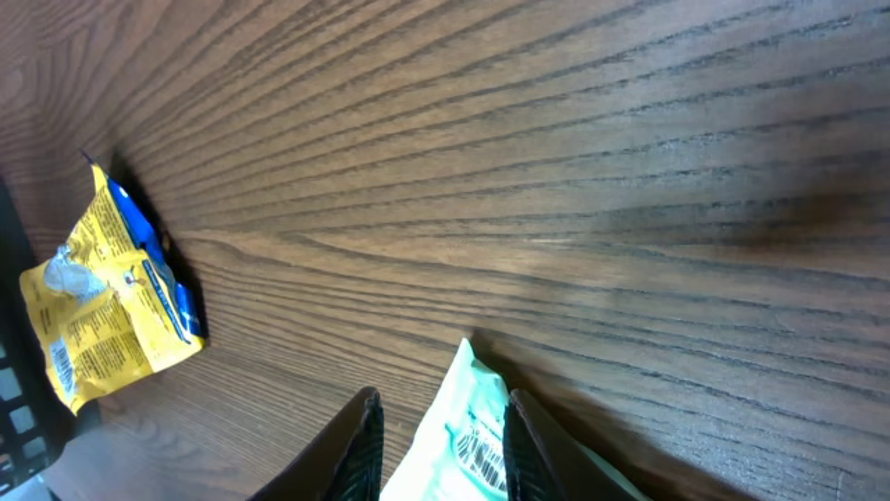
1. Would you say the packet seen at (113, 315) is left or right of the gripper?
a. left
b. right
a. left
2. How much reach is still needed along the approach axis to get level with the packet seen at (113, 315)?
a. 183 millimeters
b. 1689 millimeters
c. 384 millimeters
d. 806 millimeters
a. 183 millimeters
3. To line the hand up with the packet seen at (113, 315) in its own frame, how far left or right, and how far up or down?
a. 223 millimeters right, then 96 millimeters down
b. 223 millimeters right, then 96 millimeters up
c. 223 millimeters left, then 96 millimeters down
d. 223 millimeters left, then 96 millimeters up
c. 223 millimeters left, then 96 millimeters down
